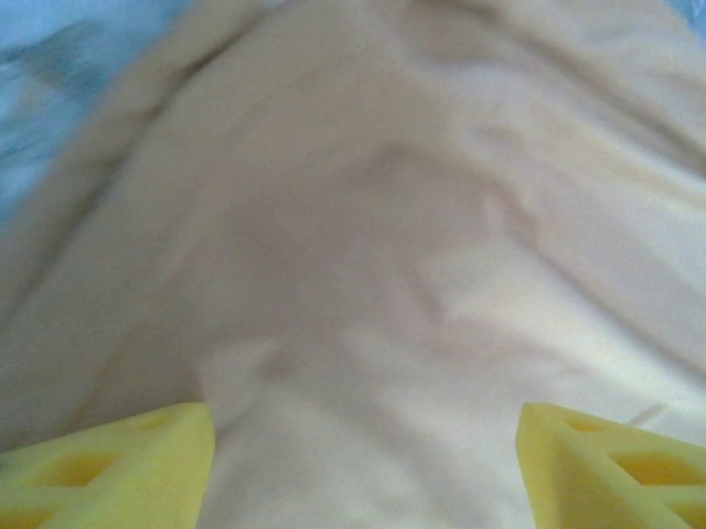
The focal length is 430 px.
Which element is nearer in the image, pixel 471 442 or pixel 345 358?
pixel 345 358

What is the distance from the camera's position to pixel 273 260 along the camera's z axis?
0.105 meters

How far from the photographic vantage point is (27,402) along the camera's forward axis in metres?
0.083

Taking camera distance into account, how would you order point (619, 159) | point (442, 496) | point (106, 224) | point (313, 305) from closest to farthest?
1. point (106, 224)
2. point (313, 305)
3. point (442, 496)
4. point (619, 159)

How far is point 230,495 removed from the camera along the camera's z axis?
104mm

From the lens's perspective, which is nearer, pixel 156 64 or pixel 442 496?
pixel 156 64

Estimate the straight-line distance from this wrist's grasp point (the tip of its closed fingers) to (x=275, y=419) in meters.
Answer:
0.027

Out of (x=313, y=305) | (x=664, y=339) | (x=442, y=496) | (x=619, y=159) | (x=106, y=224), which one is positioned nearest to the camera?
(x=106, y=224)

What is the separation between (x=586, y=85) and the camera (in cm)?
15.7

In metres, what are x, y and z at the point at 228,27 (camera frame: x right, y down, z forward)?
(-0.029, -0.053, 0.095)

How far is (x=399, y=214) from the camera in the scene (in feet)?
0.398

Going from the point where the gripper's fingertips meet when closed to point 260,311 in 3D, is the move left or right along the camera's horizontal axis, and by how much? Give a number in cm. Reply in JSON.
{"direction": "left", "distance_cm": 2.5}

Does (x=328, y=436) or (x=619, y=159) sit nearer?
(x=328, y=436)

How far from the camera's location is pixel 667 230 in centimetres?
19.3

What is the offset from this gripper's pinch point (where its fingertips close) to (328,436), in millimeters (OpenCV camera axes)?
(-9, 11, 23)

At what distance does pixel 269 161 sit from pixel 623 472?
0.296 ft

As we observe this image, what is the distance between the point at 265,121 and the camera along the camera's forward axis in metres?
0.101

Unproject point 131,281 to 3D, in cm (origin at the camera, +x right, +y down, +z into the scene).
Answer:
(-4.7, 0.3, 9.0)

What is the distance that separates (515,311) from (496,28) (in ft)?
0.300

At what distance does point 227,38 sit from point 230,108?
1.5 centimetres

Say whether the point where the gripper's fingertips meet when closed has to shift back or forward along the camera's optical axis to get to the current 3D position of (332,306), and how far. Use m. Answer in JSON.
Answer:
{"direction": "forward", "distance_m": 0.021}

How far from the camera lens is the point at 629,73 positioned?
169 mm

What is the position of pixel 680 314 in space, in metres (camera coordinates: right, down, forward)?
(0.154, 0.024, 0.205)

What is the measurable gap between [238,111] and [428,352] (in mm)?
84

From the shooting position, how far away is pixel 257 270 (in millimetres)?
103

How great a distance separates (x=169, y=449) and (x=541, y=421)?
0.224 feet

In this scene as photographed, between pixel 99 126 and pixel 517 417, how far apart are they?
0.152 metres
